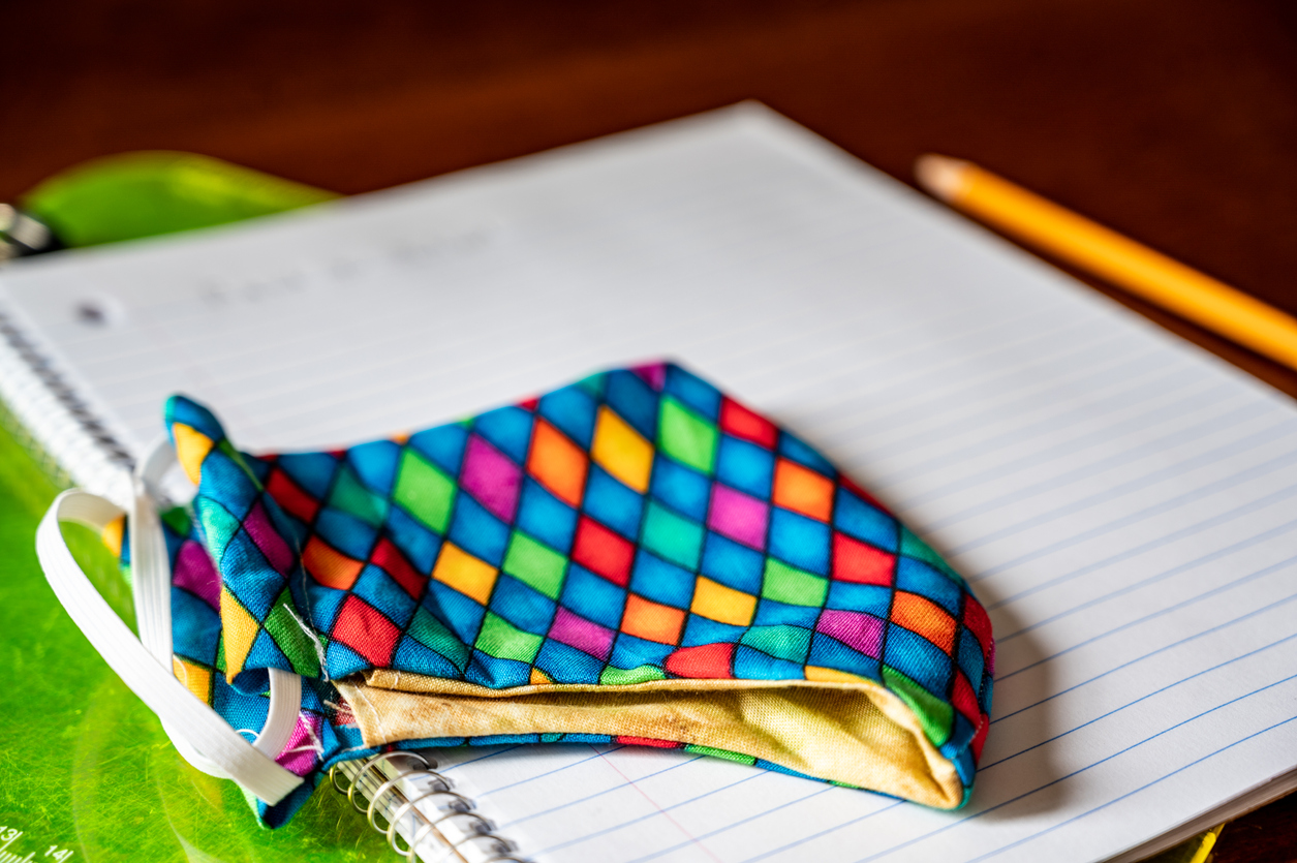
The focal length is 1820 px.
the white elastic ear loop at (159, 607) aperture needed: 0.006 meters
the colorful fabric face mask at (574, 592) depth estimate: 0.319 meters
